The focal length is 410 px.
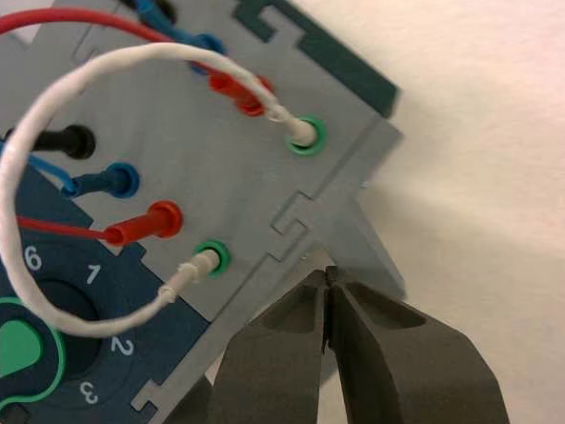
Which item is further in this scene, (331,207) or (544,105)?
(544,105)

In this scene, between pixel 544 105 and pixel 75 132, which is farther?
pixel 544 105

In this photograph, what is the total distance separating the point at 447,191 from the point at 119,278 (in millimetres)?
157

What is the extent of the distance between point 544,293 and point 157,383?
186mm

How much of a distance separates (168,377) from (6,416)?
0.084 meters

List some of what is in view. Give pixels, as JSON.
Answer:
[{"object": "grey wire panel", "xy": [188, 126]}, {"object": "handle", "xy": [373, 245]}]

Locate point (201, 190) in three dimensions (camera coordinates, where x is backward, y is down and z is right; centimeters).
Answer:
(-14.6, -0.8, -2.9)

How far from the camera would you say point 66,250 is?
163mm

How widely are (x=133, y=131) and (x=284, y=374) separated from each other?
0.111 m

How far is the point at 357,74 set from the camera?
130 mm

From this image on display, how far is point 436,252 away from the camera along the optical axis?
20.7 cm

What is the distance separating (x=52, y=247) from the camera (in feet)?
0.539

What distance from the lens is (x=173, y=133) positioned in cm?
14.6

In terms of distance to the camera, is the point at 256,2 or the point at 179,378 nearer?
the point at 256,2

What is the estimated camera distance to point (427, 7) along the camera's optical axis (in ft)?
0.629

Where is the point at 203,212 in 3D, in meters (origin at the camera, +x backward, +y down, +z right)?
(-0.147, 0.000, -0.028)

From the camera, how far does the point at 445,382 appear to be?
0.229 feet

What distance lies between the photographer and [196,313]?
0.153 m
